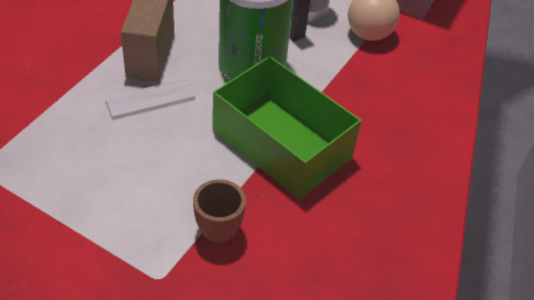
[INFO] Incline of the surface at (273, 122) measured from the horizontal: 0°
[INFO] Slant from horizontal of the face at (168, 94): 0°
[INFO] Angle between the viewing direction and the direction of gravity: 42°
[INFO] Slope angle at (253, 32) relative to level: 90°
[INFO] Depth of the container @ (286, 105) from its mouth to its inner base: 5.1 centimeters
